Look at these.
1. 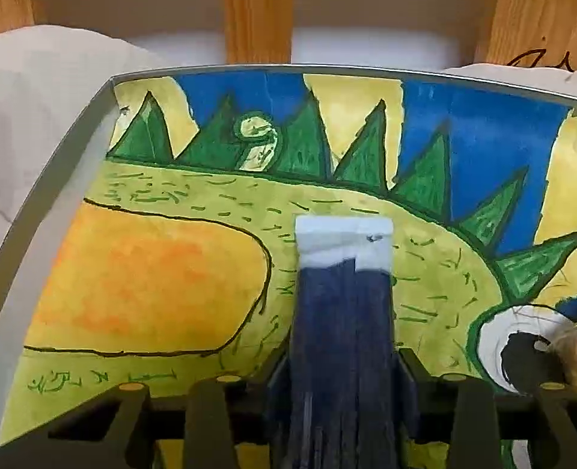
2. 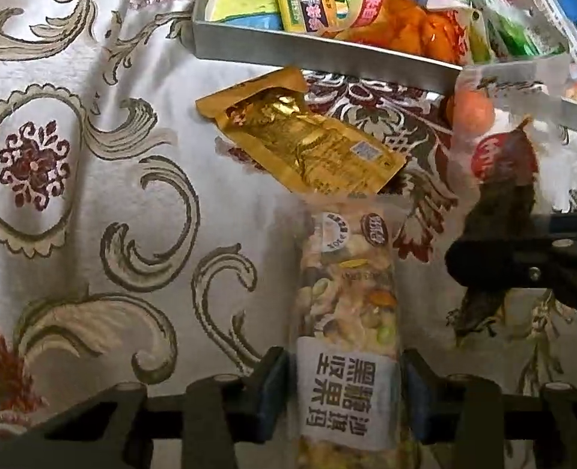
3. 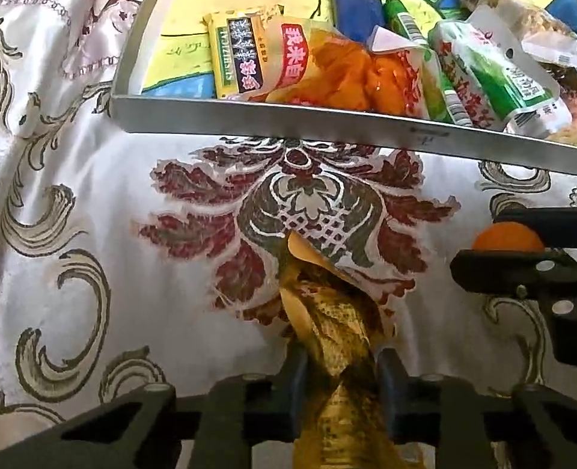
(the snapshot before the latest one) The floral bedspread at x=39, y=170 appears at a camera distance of 17.3 cm.
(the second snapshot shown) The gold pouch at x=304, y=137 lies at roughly 23.0 cm from the camera.
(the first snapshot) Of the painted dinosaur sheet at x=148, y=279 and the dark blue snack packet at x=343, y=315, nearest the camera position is the dark blue snack packet.
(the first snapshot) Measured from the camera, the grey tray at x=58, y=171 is 21.7 cm away.
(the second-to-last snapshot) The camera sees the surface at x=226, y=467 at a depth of 6.5 cm.
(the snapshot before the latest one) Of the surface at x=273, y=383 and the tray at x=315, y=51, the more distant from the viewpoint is the tray at x=315, y=51.
